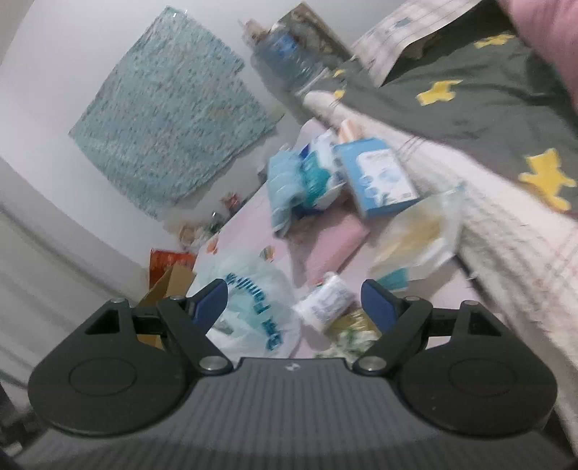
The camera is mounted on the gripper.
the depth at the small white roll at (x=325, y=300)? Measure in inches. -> 10.2 inches
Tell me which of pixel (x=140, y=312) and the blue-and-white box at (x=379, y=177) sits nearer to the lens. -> Pixel (x=140, y=312)
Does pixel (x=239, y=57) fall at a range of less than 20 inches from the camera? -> Nope
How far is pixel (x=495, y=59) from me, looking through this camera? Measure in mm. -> 228 millimetres
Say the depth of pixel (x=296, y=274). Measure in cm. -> 36.9 centimetres
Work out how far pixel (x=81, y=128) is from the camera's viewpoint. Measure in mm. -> 1412 millimetres
